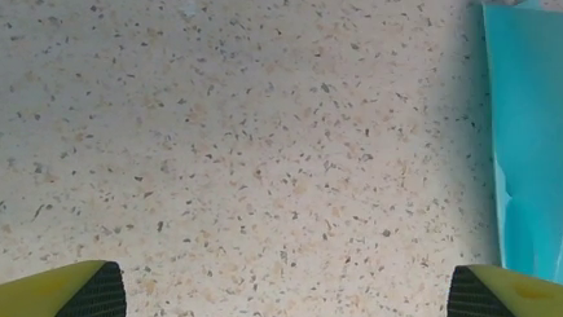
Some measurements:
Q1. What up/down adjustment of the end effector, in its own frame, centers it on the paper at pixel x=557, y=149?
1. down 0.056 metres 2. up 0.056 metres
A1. 1

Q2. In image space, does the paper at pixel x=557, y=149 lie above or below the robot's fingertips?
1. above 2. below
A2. 1

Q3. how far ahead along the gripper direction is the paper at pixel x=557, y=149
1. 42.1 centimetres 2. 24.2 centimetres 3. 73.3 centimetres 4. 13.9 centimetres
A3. 4

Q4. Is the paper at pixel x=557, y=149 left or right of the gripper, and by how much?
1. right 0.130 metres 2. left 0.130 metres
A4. 1

